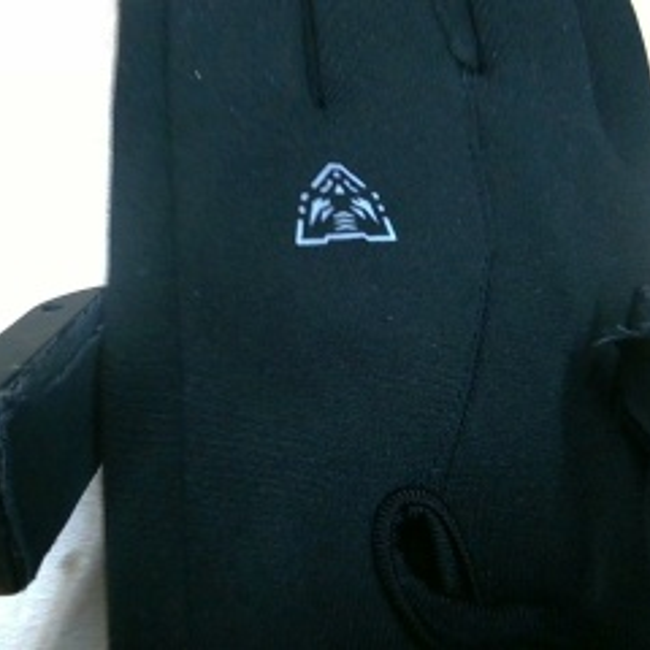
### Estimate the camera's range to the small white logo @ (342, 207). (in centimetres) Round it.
Roughly 10 cm

